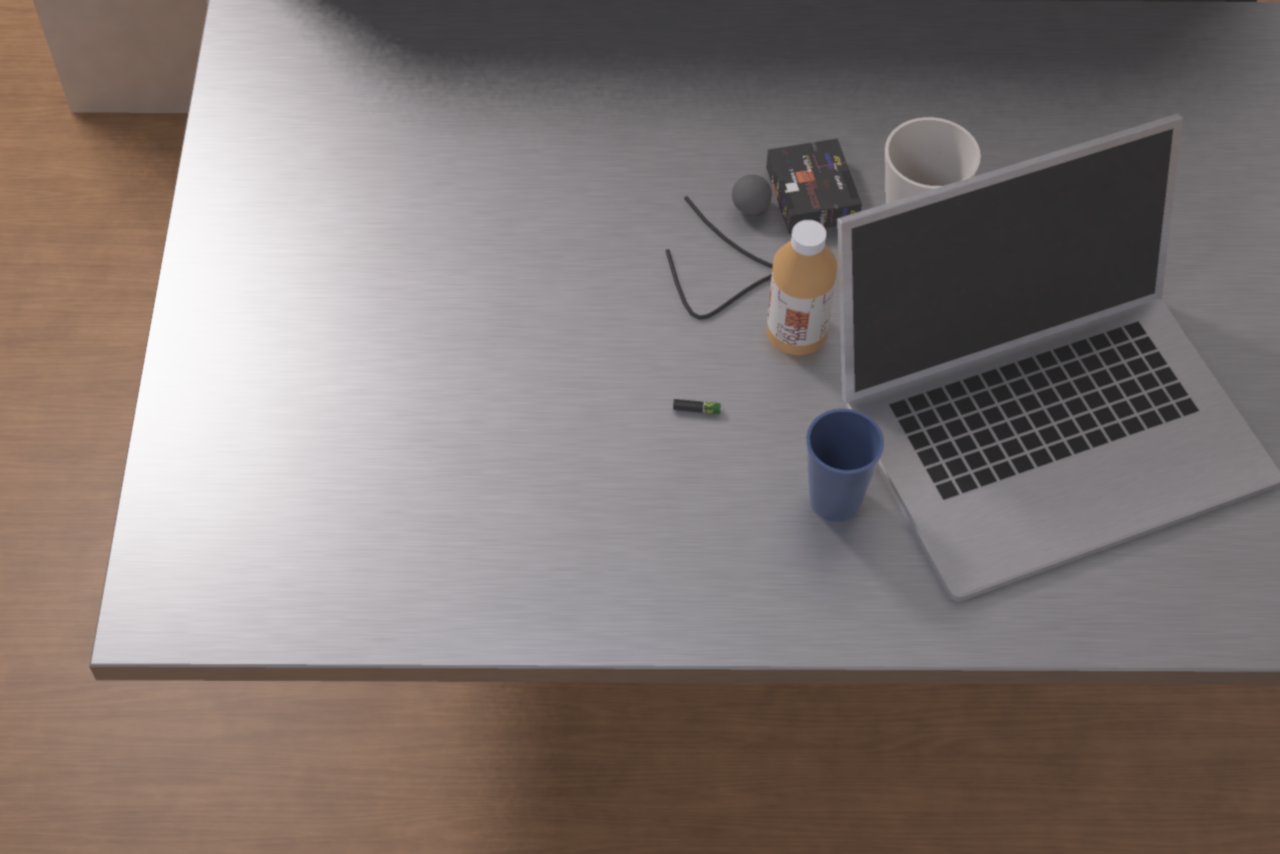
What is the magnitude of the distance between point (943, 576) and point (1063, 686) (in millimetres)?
820

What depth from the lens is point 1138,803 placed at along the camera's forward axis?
2339 millimetres

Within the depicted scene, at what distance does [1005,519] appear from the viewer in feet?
5.605

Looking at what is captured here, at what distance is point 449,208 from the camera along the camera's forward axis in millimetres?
1921

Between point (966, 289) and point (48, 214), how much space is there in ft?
5.304

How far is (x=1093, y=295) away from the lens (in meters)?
1.811

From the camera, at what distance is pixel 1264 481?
1733mm

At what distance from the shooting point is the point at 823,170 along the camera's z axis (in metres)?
1.914

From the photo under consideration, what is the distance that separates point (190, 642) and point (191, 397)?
0.257 metres

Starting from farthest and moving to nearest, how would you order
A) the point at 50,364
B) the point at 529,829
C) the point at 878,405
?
the point at 50,364 > the point at 529,829 > the point at 878,405

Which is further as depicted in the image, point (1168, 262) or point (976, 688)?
point (976, 688)

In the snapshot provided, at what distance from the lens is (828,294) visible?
1.761 m

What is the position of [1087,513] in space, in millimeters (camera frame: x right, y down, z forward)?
(397, 77, 1712)

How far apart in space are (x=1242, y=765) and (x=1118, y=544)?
0.797 metres

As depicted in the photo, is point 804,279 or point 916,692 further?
point 916,692

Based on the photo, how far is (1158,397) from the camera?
1782 millimetres

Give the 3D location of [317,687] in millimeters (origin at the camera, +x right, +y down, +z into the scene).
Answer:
(-404, 327, 2418)

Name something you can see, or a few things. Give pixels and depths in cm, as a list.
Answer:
- laptop [1037, 363]: 180.4 cm
